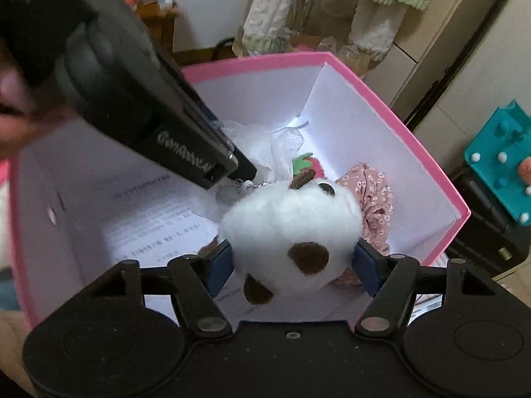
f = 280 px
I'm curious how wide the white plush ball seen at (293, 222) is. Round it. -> About 7 cm
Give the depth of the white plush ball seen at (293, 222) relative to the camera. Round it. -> About 12 cm
